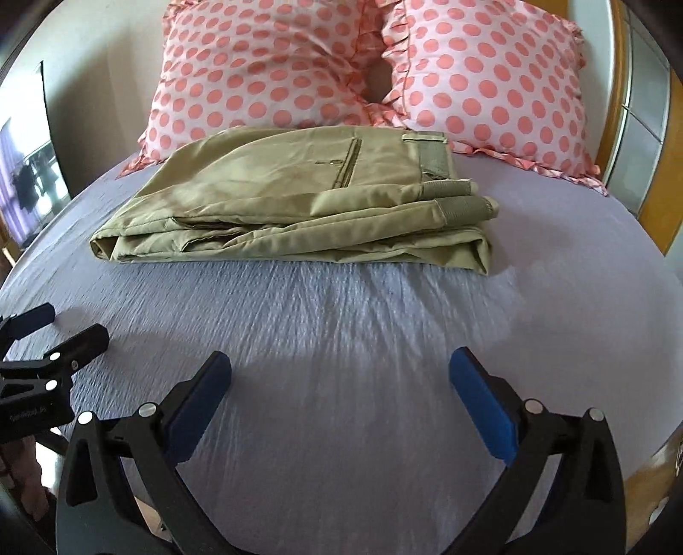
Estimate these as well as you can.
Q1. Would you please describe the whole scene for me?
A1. A folded olive-green garment lies on a bed covered with a greyish-lavender sheet, in front of two pink pillows with coral dots and ruffled edges. Black gripper fingers with blue pads reach in from the bottom of the view, and part of another black gripper shows at the left.

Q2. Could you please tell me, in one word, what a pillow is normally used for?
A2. Sleeping

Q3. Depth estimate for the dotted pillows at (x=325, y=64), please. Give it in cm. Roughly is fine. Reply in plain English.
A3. Estimated at 34 cm.

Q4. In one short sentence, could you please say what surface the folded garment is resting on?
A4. It is resting on a bed with a greyish-lavender sheet.

